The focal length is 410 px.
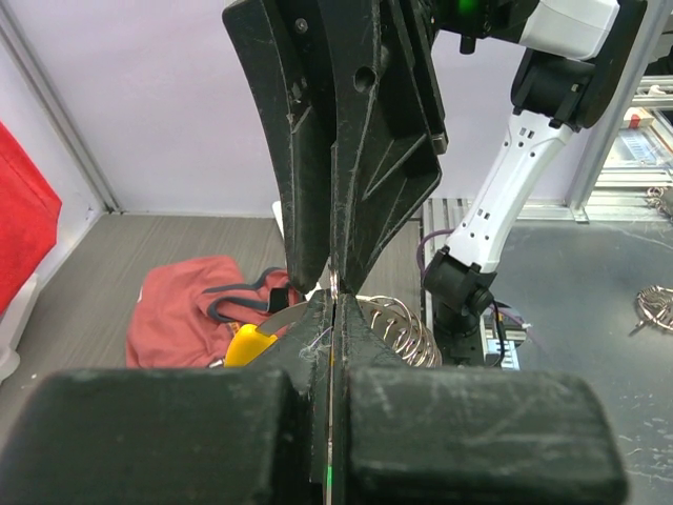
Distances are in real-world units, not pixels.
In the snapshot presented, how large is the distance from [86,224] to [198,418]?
1020mm

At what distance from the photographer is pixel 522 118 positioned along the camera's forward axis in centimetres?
46.8

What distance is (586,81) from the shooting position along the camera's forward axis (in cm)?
41.7

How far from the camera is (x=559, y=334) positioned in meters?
0.61

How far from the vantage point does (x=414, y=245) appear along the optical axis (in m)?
0.77

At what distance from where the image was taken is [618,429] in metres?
0.51

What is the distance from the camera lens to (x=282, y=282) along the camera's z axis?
2.228 ft

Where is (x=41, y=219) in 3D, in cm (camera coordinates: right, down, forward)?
(-43.2, -5.1, 59.6)

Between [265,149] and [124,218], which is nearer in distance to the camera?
[265,149]

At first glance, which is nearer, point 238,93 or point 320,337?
point 320,337

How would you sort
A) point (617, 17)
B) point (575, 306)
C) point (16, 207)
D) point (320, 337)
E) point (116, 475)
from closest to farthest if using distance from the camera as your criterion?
point (116, 475), point (320, 337), point (617, 17), point (16, 207), point (575, 306)

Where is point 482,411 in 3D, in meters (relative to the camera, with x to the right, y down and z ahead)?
(0.012, 0.013, 0.033)

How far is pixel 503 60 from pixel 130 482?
2.516 feet

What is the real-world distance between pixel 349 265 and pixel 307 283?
27 millimetres

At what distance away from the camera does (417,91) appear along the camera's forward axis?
16.6 cm

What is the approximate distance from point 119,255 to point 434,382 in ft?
2.95

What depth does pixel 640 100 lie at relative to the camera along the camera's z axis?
1018mm

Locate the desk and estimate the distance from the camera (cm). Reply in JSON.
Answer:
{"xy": [89, 284], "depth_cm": 76.5}
